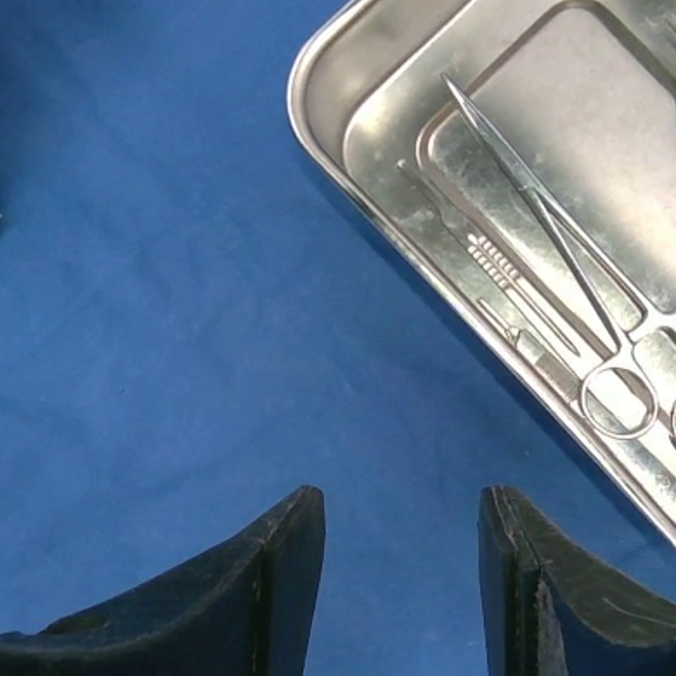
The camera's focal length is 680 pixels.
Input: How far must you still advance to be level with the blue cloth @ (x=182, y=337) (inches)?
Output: Approx. 4.7 in.
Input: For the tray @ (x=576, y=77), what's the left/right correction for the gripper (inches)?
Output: Right by 2.6 in.
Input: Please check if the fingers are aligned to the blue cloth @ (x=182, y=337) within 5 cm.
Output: No.
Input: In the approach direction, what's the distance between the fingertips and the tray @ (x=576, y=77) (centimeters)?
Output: Approx. 18.9 cm.
